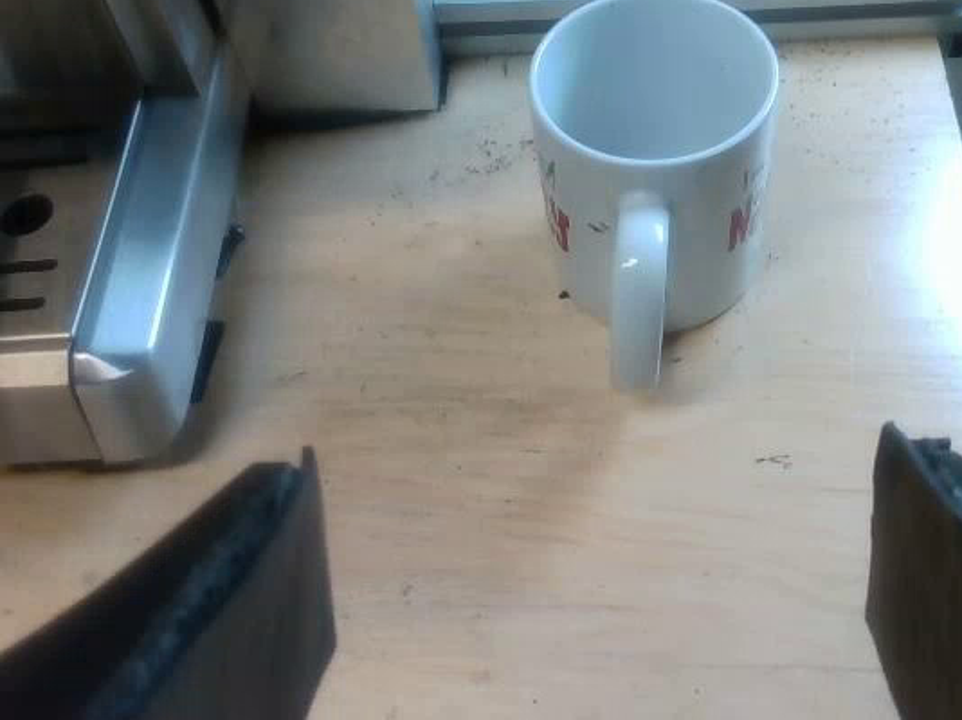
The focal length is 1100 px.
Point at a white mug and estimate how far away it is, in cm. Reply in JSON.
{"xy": [660, 144], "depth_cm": 42.7}
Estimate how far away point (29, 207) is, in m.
0.39
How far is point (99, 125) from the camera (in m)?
0.41
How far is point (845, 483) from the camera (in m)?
0.37
